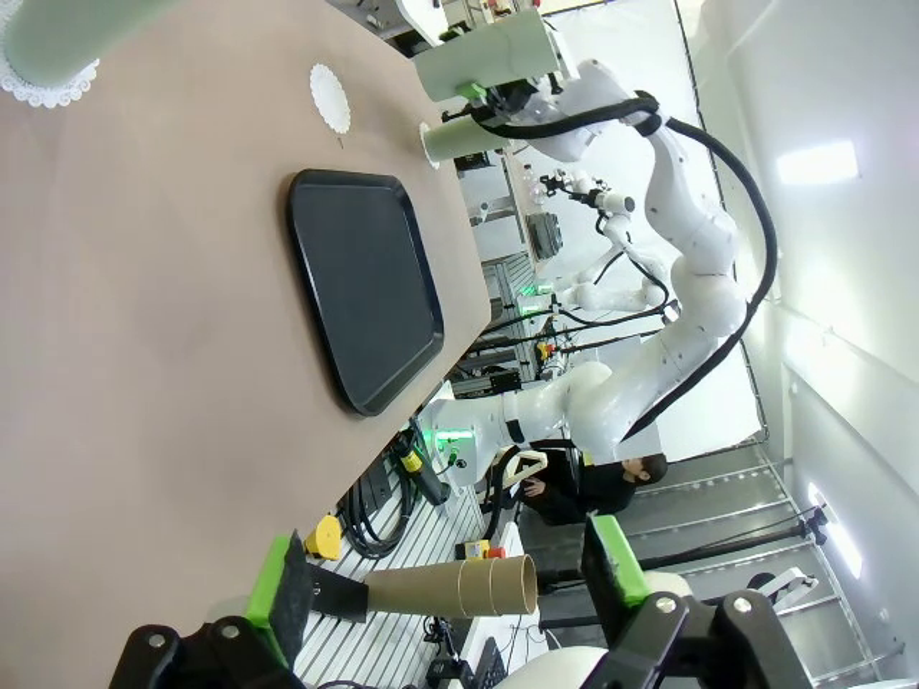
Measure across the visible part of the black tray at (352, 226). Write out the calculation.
True span ≈ 26.8 cm
Edge pixels: (336, 171), (398, 392)
Span in the image = √((398 − 336)² + (392 − 171)²) = 230 px
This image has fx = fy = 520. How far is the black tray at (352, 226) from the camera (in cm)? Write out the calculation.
Distance = focal length × true span / span in the image = 520 × 26.8 / 230 = 60.6 cm
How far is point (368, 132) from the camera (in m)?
0.713
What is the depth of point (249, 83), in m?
0.420
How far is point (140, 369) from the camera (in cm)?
27.0
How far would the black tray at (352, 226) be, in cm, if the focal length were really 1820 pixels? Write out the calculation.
Distance = focal length × true span / span in the image = 1820 × 26.8 / 230 = 212.1 cm
